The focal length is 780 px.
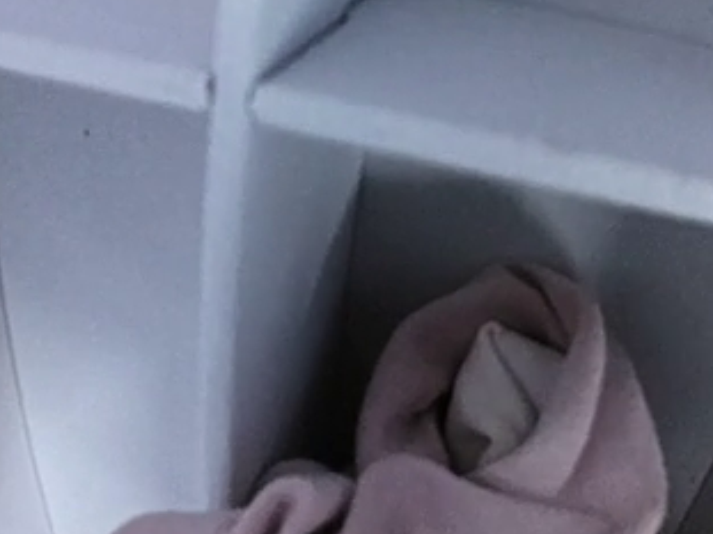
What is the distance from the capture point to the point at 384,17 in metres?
0.065

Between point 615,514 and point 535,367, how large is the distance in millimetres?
18

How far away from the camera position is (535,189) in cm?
9.0

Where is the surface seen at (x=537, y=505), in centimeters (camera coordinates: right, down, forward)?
(1.5, 2.1, 6.5)

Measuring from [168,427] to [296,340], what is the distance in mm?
59

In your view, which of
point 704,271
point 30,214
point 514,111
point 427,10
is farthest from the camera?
point 30,214

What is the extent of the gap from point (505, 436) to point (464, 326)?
1.4 cm

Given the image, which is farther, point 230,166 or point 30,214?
point 30,214

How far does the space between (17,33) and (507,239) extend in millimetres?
63

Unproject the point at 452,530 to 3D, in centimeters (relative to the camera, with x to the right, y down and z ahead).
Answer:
(0.8, 2.2, 6.3)

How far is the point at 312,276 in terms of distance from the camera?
0.249 ft

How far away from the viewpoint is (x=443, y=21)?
66mm

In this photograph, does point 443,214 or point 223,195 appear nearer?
point 223,195

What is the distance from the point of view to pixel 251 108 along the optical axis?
0.047 meters

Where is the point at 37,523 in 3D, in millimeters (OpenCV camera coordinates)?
(-66, 53, 148)

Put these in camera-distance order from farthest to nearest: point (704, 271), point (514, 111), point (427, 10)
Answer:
point (704, 271)
point (427, 10)
point (514, 111)

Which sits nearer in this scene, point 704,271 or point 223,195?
point 223,195

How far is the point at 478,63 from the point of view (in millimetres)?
55

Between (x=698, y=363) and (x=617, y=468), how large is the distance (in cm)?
3.5

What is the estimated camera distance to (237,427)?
0.202 ft

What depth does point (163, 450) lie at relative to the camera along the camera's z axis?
13.0 centimetres

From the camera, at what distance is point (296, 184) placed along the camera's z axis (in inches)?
2.46

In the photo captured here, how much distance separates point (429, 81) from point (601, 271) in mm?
51
